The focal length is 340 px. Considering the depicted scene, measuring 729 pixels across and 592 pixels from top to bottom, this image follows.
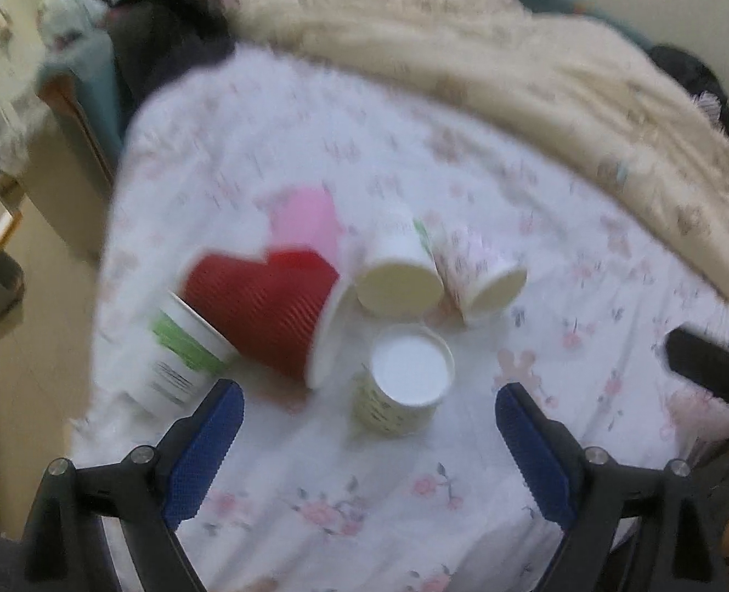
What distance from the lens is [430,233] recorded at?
1.159ft

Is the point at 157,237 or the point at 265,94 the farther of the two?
the point at 265,94

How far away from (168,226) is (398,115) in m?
0.372

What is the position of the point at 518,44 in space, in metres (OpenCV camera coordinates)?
(0.380, -0.625, 0.602)

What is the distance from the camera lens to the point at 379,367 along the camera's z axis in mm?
205

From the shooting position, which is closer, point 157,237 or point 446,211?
point 157,237

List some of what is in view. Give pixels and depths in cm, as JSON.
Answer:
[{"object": "white cup", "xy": [400, 275], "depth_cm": 26.0}, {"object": "pink cup", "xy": [306, 221], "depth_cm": 28.7}, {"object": "green-banded cup", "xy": [180, 363], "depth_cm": 21.1}, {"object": "red ribbed cup", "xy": [271, 314], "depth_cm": 21.5}, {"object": "patterned paper cup", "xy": [402, 385], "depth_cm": 19.9}, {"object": "pink-patterned cup", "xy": [482, 281], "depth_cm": 25.2}]

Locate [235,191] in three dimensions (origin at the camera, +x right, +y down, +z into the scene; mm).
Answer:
(-155, -125, 369)

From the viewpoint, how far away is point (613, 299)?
30.8 cm

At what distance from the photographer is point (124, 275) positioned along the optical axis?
284 millimetres

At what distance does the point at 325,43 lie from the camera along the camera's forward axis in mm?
543

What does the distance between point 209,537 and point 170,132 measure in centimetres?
52.8

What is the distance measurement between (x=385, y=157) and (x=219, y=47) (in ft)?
2.178

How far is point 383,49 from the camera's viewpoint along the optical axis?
0.491m

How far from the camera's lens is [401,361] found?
20.9cm

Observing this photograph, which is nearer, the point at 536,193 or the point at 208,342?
the point at 208,342

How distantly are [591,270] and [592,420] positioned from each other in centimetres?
17.9

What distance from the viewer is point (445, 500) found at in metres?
0.215
